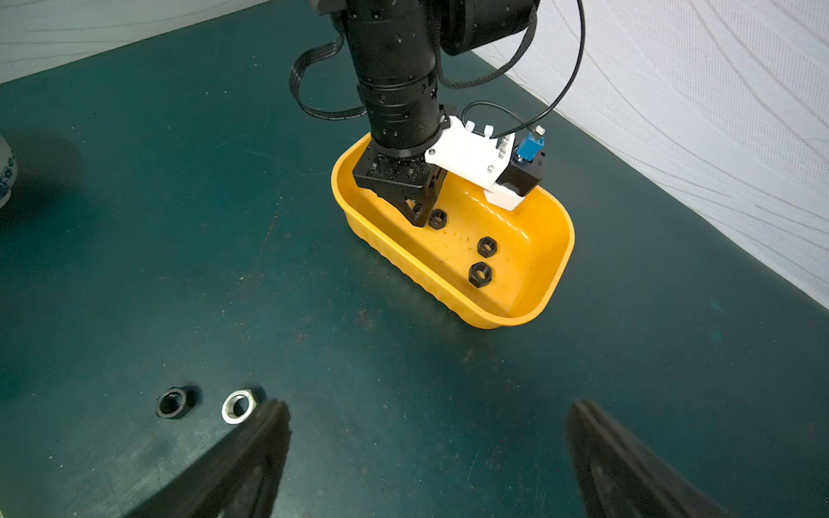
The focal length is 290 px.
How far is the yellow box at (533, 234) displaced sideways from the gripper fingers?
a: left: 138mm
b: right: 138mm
b

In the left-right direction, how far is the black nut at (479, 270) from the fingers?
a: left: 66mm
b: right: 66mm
b

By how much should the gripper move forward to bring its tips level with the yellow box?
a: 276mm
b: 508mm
a

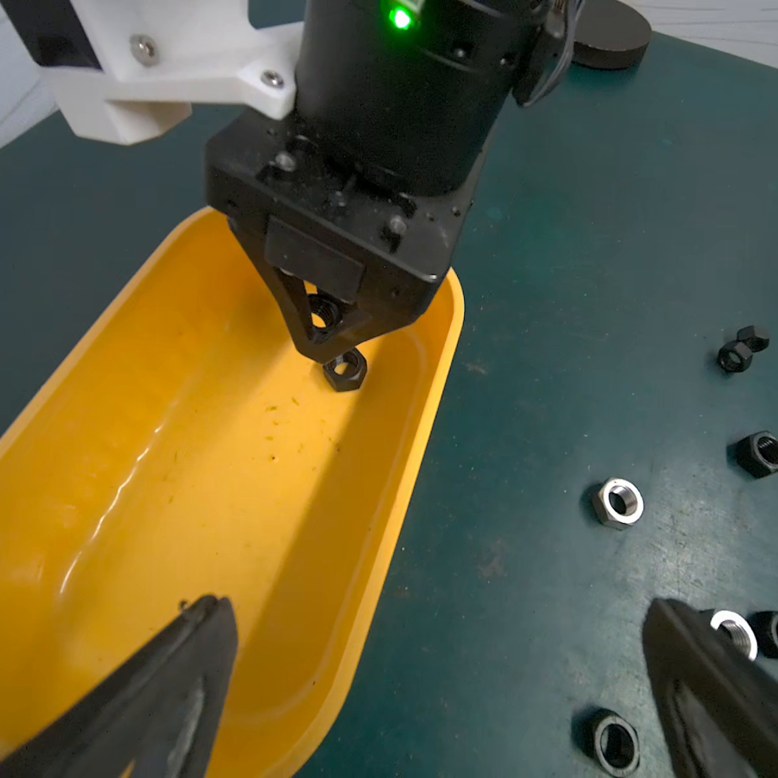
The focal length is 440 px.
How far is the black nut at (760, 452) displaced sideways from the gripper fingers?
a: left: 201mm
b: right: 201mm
b

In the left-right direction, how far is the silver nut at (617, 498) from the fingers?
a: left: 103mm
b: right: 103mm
b

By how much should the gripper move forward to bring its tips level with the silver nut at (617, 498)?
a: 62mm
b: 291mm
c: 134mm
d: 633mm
c

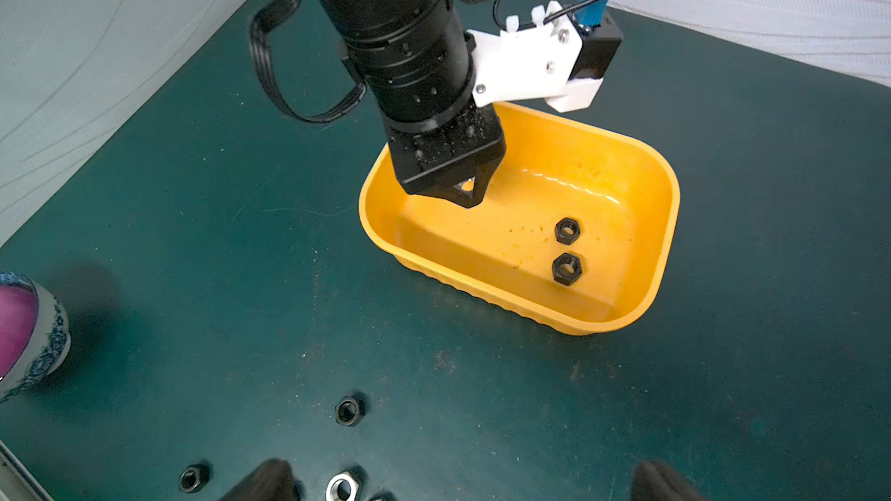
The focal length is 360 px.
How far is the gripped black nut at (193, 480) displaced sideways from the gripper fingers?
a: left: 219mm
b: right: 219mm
a

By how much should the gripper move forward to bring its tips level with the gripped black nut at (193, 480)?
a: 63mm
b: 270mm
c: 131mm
c

